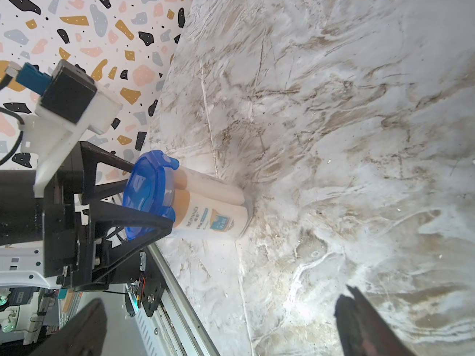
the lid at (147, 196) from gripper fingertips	16.4 centimeters
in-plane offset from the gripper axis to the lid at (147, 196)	left: 7.4 centimeters, then down: 4.0 centimeters
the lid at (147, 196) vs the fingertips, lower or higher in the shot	higher
